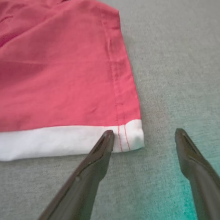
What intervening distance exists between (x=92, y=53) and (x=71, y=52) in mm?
19

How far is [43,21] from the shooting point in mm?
165

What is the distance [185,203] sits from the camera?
84 mm

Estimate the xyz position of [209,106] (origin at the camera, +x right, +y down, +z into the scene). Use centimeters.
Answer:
(8.4, -0.4, 11.6)

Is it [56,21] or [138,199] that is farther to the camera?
[56,21]

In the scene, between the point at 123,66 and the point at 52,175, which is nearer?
the point at 52,175

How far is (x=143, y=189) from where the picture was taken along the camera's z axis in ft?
0.30

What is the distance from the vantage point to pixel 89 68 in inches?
5.60

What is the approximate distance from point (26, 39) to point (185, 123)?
0.15 meters

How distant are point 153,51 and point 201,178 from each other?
135 millimetres

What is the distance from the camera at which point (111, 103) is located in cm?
12.1

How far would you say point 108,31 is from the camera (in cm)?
15.6

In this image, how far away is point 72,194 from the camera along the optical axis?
0.07 metres

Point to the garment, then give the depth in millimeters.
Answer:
(38,76), 143 millimeters

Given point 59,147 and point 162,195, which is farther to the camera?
point 59,147

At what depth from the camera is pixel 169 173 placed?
9.5cm

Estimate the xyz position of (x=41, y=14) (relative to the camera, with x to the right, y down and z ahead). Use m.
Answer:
(-0.066, -0.094, 0.169)

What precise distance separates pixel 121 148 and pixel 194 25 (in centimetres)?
18.6
